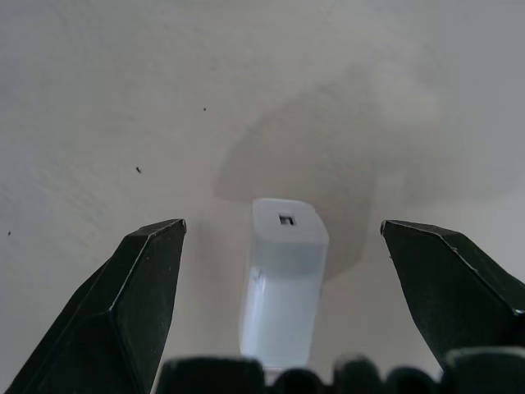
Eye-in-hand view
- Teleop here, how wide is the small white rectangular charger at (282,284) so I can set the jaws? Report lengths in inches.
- About 0.9 inches across.
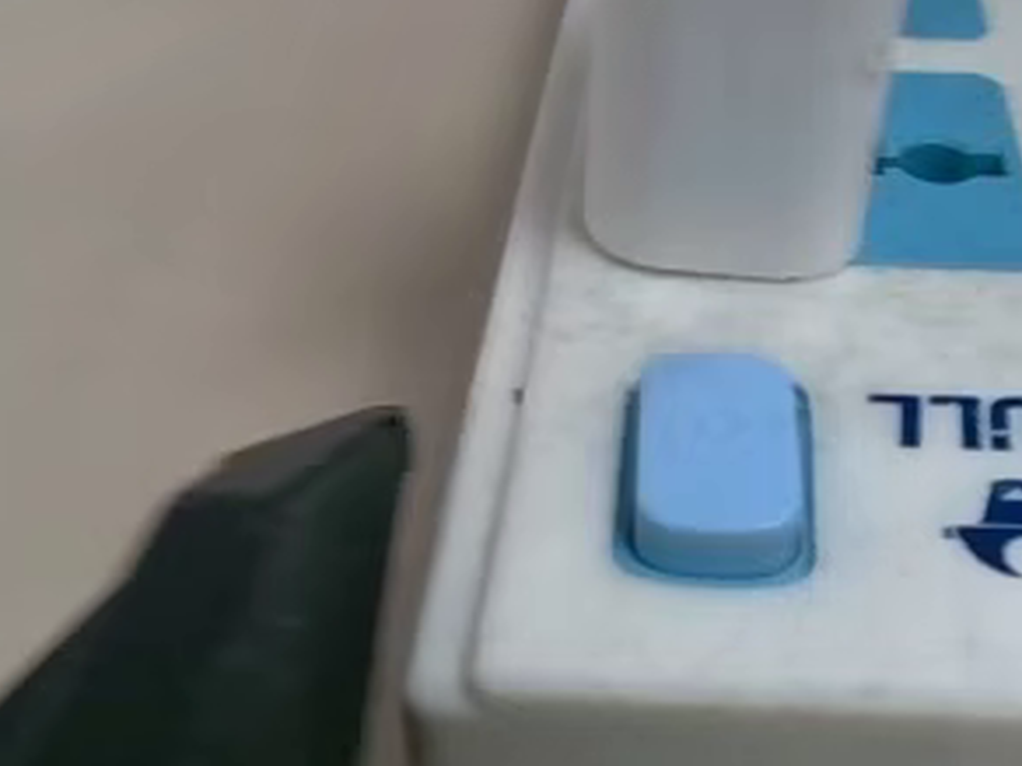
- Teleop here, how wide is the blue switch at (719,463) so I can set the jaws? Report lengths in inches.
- About 0.5 inches across.
